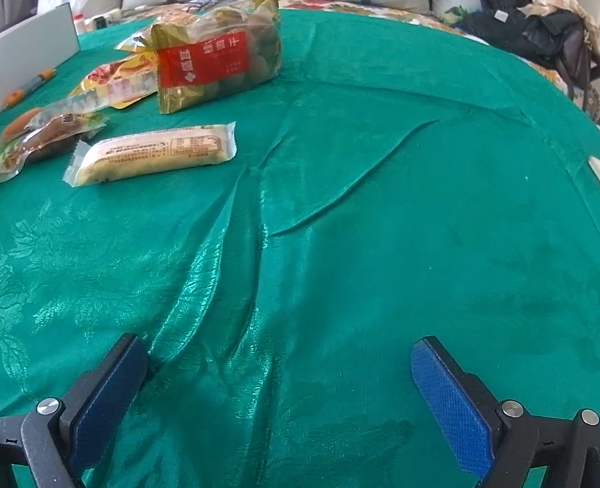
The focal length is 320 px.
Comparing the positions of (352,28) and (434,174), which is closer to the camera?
(434,174)

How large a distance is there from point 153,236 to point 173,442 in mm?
93

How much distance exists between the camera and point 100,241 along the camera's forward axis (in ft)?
0.454

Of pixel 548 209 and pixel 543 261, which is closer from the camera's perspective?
pixel 543 261

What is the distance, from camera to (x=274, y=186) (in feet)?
0.545

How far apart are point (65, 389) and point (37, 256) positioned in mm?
79

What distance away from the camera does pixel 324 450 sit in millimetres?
91

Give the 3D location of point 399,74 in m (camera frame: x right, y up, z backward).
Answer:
(0.103, 0.170, -0.284)

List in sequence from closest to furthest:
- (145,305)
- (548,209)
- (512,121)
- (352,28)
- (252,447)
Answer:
(252,447) < (145,305) < (548,209) < (512,121) < (352,28)

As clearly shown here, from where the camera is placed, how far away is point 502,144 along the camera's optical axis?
21.4cm

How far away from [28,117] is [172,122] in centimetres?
16.2

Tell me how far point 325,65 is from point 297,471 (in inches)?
12.53

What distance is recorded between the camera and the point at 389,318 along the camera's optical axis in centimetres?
12.2

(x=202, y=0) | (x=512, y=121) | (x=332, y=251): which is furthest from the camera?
(x=202, y=0)

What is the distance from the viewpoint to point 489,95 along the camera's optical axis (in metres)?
0.281

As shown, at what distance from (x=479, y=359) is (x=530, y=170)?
0.168 meters

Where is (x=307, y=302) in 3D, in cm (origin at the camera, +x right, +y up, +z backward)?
(0.3, -2.3, -12.5)

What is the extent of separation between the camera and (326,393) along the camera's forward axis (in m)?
0.103

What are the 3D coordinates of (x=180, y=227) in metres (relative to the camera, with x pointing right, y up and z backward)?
(-0.056, 0.008, -0.146)

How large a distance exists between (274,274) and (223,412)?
59 millimetres

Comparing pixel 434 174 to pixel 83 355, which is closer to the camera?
pixel 83 355

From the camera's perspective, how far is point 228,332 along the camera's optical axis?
115 millimetres

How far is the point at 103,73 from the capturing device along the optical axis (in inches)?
9.59
